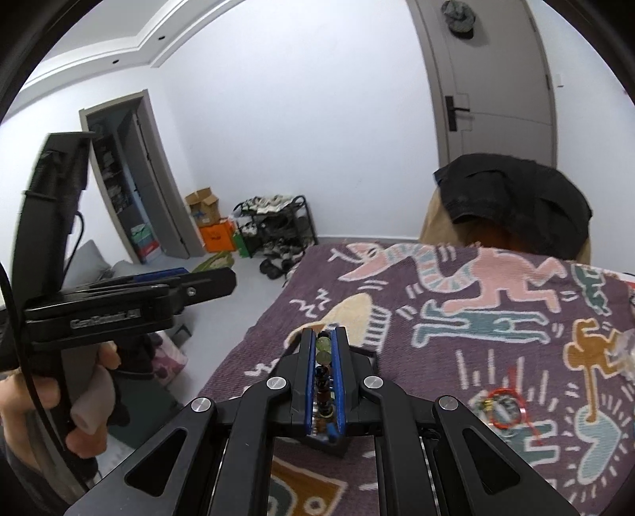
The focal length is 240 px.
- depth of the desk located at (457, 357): 0.3 m
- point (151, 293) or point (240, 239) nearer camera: point (151, 293)
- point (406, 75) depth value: 1.1 m
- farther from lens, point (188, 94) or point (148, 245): point (148, 245)
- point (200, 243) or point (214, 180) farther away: point (200, 243)
